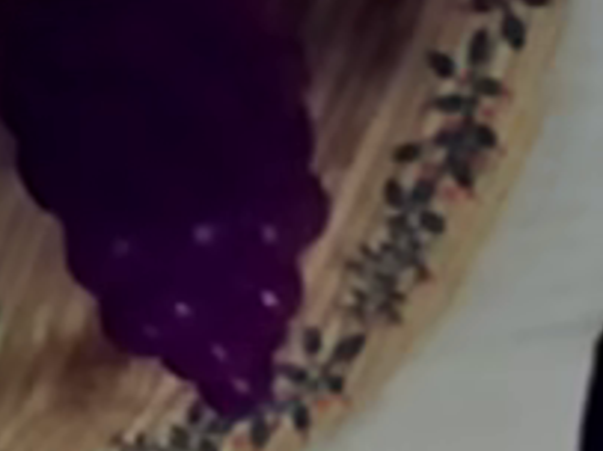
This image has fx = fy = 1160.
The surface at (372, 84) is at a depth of 26 centimeters.
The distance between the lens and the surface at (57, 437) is 27 centimeters.
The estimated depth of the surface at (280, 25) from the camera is 21 centimeters.
